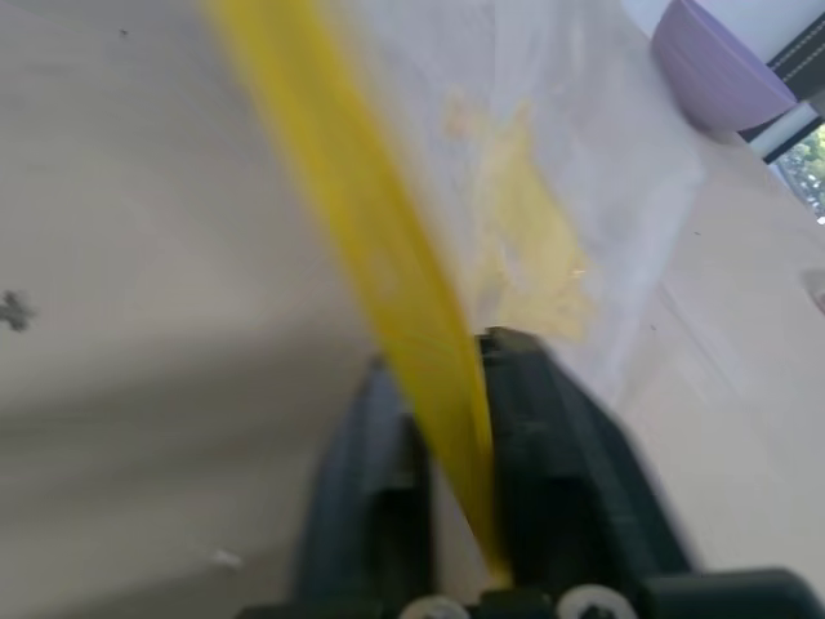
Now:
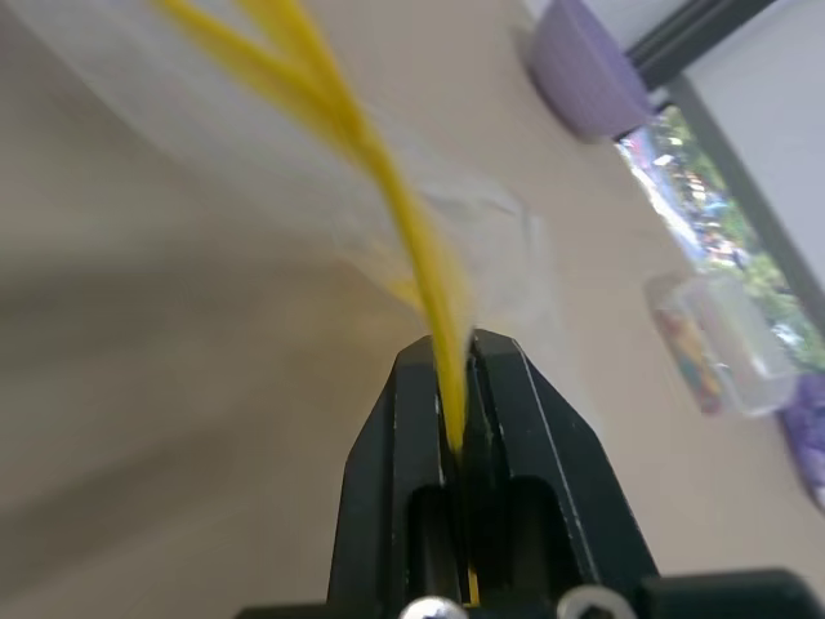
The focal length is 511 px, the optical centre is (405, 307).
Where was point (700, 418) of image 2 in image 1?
out of view
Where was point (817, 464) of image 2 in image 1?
out of view
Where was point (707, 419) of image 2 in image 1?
out of view
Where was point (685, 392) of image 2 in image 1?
out of view
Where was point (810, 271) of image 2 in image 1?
out of view
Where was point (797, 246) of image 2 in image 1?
out of view
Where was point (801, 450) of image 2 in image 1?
out of view
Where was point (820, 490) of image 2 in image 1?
out of view
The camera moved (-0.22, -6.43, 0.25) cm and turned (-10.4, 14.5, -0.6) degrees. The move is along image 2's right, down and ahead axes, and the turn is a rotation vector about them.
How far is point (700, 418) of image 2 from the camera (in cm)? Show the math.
Same point in image 1: out of view, so can't triangulate
Depth ≈ 34.7 cm
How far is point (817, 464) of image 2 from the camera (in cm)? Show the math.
Same point in image 1: out of view, so can't triangulate
Depth ≈ 40.8 cm
